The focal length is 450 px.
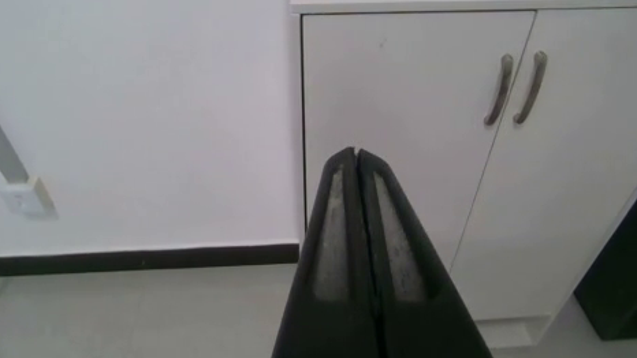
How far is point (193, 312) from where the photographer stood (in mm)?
938

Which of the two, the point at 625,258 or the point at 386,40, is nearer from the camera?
the point at 386,40

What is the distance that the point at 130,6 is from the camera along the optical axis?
24.92 inches

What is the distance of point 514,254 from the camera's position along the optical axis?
2.200 ft

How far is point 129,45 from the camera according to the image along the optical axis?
0.670 meters

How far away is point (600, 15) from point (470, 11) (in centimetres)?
13.0

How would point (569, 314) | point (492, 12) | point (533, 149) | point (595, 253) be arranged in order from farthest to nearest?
point (569, 314)
point (595, 253)
point (533, 149)
point (492, 12)

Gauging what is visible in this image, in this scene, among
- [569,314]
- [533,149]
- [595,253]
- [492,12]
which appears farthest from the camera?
[569,314]

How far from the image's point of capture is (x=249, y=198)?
2.937 feet

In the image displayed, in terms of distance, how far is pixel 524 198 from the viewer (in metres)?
0.589

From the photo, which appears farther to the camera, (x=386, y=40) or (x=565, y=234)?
(x=565, y=234)

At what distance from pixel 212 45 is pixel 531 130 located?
45.9cm

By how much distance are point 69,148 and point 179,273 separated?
1.199 ft

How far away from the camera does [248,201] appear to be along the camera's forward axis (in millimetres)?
898

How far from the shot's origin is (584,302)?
927 millimetres

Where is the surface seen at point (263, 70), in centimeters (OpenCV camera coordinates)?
(-8.8, -17.1, 71.0)

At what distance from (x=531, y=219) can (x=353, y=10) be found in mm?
402

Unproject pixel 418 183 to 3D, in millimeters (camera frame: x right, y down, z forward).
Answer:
(123, 6, 550)

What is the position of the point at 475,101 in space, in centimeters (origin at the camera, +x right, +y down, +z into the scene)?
(16.6, -8.2, 47.7)

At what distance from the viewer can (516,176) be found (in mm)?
560

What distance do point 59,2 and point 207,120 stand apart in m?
0.266

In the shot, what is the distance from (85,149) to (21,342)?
0.435 m

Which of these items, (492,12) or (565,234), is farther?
(565,234)
